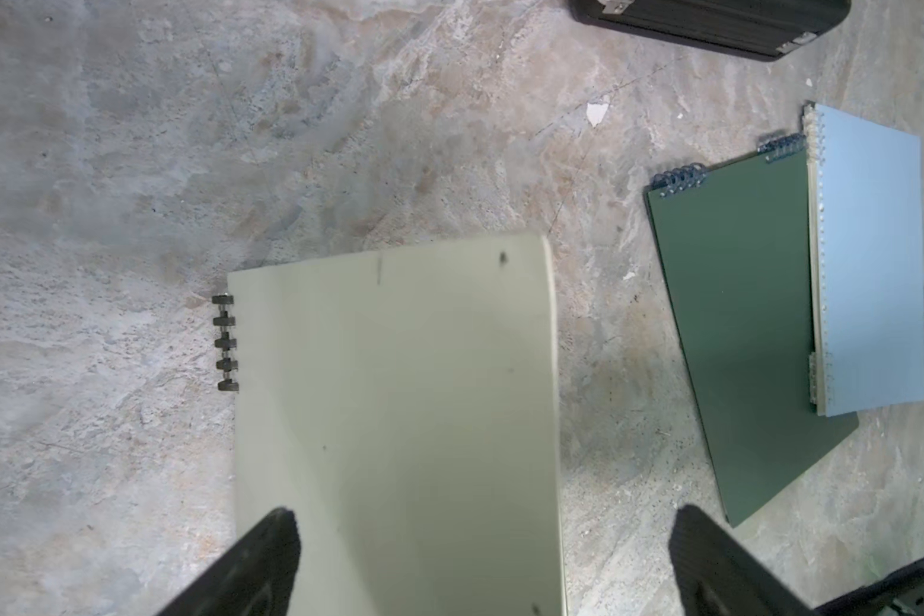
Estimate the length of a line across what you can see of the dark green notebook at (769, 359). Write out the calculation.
Real size ≈ 26.4 cm
Opposite edges: (723, 167), (798, 475)
Apparent size = √((798 - 723)² + (475 - 167)²) = 317 px
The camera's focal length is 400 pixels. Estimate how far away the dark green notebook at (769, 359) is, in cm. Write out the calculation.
Distance from the camera = focal length × real size / apparent size = 400 × 26.4 / 317 = 33.3 cm
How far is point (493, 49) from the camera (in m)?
0.26
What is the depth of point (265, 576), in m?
0.08
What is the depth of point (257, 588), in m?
0.08
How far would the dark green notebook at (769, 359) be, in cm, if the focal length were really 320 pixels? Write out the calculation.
Distance from the camera = focal length × real size / apparent size = 320 × 26.4 / 317 = 26.6 cm
